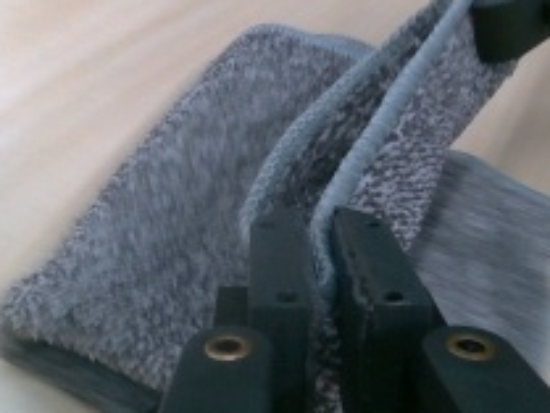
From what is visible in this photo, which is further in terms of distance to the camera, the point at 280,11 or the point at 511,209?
the point at 280,11

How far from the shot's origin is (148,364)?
15.8cm

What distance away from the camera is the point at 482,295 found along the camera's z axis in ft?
0.661

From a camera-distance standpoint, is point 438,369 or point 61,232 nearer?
point 438,369

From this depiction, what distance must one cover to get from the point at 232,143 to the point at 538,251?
4.86 inches

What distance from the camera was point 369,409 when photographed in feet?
0.251

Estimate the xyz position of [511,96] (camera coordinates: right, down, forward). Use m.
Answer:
(0.117, -0.054, 0.286)

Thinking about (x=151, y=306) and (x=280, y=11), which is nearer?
(x=151, y=306)

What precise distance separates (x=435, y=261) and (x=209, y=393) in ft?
0.518

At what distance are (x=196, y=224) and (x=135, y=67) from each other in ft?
0.289

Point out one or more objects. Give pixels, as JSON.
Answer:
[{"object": "hem", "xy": [385, 122]}]

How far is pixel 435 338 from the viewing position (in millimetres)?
71

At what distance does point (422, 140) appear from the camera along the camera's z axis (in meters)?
0.147

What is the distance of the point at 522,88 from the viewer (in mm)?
292

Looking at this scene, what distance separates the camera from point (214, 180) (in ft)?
0.668

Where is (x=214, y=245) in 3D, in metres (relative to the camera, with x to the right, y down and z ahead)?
(-0.020, 0.013, 0.187)

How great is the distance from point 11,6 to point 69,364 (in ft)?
0.554

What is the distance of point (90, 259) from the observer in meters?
0.176
